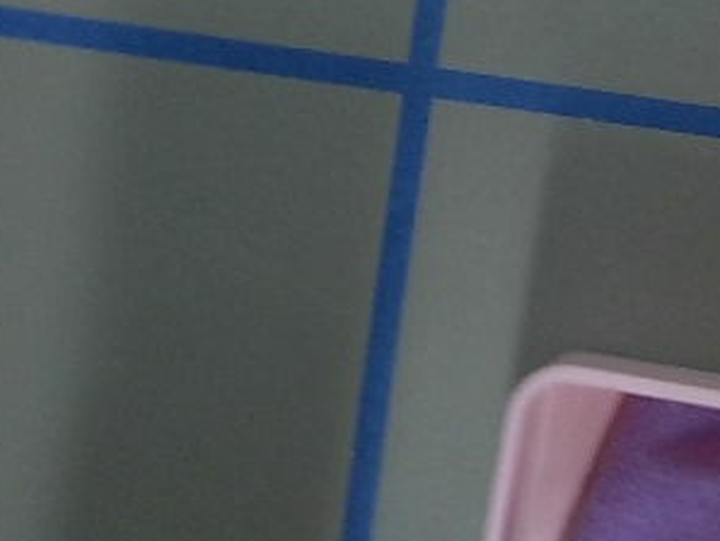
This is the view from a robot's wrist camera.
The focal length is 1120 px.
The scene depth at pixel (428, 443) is 382 mm.
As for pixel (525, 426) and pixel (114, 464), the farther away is pixel (114, 464).
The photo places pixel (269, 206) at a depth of 386 mm.
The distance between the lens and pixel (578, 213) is 369 mm.
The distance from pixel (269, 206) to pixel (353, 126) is 39 mm.
